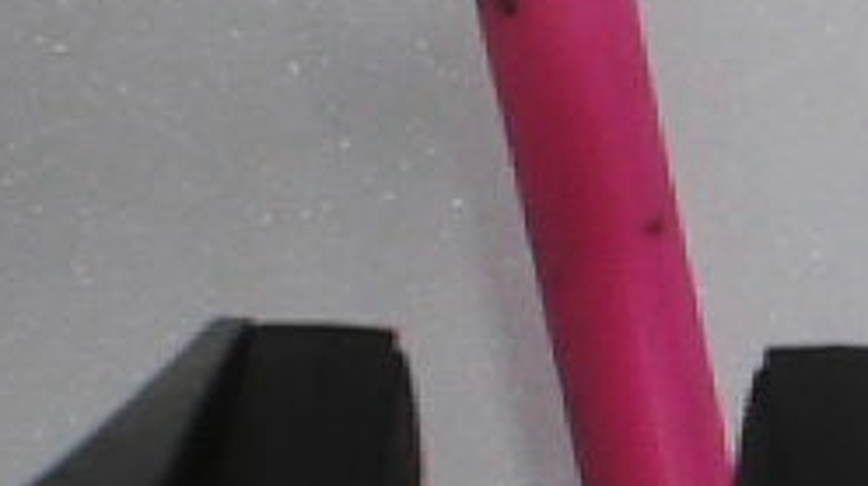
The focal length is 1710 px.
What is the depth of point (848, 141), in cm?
18.3
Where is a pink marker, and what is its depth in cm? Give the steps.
Location: (558, 12)
Edge pixels: (571, 421), (715, 391)
Span in the image = √((715 − 571)² + (421 − 391)²) = 147 px
Actual span ≈ 1.5 cm
Depth = focal length × actual span ÷ span in the image = 1710 × 1.5 ÷ 147 = 17.4 cm
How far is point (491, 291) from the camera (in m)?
0.180
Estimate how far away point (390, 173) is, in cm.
17.9
